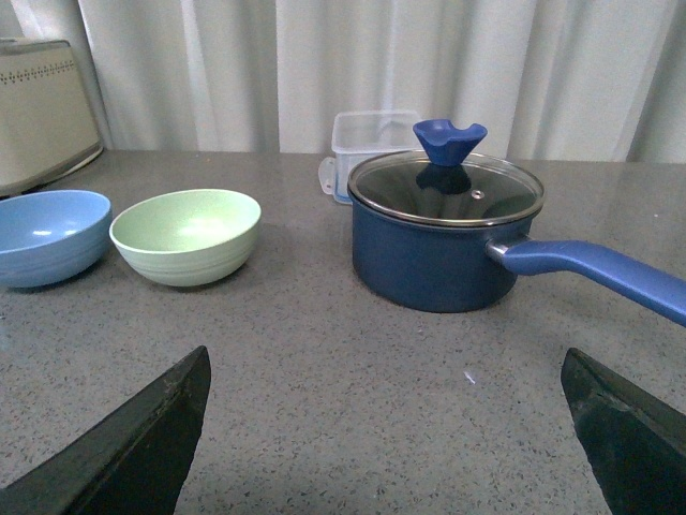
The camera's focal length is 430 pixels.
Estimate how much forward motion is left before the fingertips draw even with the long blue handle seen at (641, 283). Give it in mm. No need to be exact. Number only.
117

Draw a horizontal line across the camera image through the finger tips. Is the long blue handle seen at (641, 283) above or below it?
Above.

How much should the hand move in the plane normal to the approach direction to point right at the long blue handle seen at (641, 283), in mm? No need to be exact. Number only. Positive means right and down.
(153, 54)

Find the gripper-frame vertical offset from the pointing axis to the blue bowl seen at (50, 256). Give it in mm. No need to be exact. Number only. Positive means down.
104

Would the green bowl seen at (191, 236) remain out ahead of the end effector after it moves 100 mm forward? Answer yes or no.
Yes.

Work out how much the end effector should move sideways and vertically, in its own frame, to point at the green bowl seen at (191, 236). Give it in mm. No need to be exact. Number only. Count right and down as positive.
(-167, 128)

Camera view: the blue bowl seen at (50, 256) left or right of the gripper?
left

